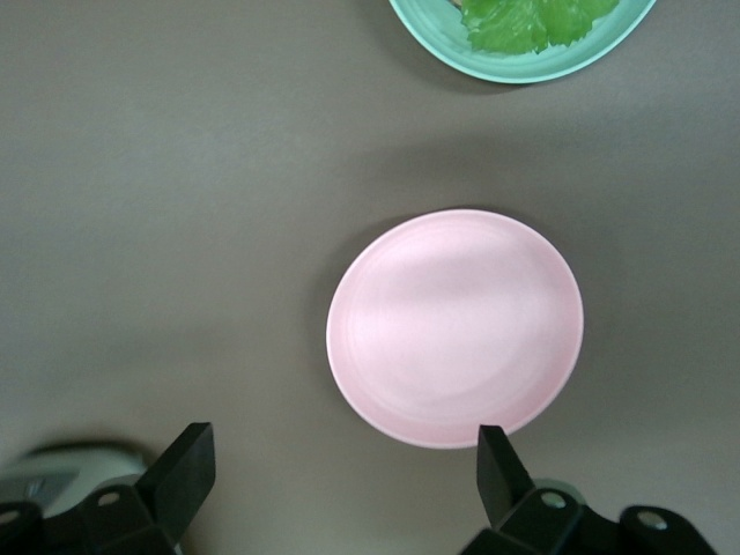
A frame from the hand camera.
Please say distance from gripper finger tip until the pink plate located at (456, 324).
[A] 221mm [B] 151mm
[A] 221mm
